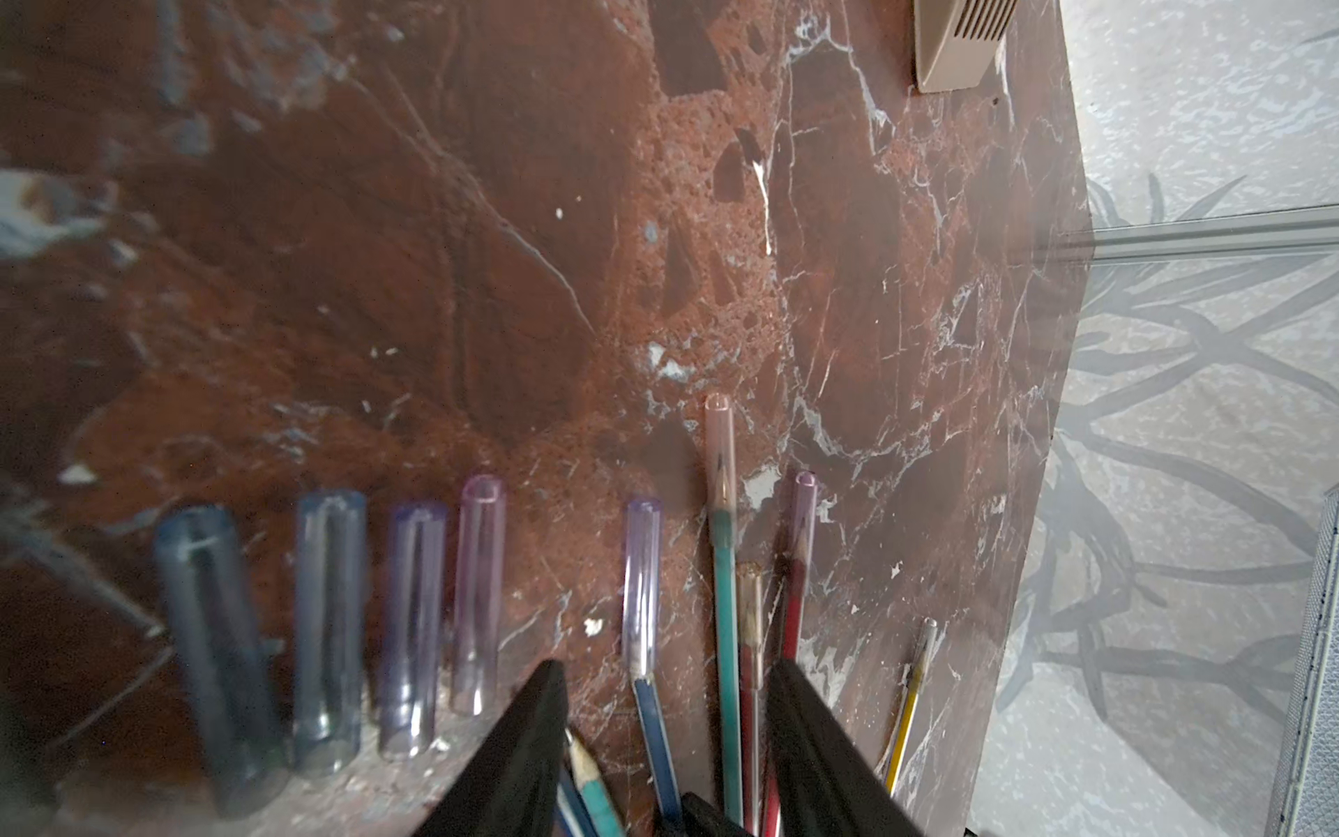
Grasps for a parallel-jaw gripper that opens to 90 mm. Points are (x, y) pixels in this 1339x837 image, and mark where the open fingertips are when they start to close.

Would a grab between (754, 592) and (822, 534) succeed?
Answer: Yes

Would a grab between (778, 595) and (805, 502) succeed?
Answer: No

